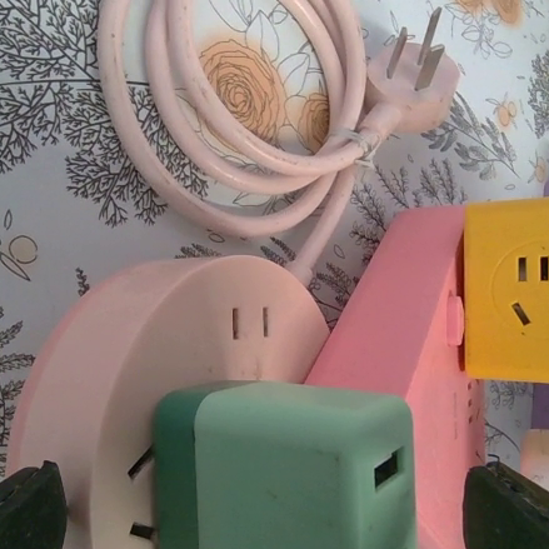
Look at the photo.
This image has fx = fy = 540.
(1) Numbering them 1 and 2 from the right in this photo, which gets number 1, the pink power strip or the green adapter?
Solution: the pink power strip
(2) Suppose the green adapter is pushed on its right side, camera view. Does it slide toward the pink power strip?
Solution: no
